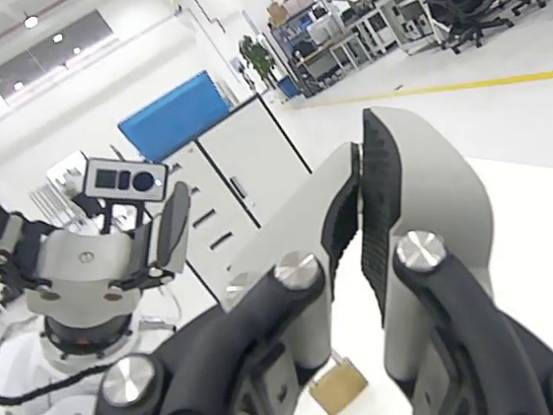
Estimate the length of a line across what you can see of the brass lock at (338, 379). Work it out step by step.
Actual span ≈ 4.7 cm
Opposite edges: (317, 401), (354, 364)
Apparent span = √((354 - 317)² + (401 - 364)²) = 52 px
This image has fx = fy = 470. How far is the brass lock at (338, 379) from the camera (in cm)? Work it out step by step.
Depth = focal length × actual span / apparent span = 470 × 4.7 / 52 = 42.5 cm
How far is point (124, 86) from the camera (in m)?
6.713
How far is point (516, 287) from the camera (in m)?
0.435
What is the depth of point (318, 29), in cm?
649.1
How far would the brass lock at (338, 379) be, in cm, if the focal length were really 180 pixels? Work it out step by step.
Depth = focal length × actual span / apparent span = 180 × 4.7 / 52 = 16.3 cm
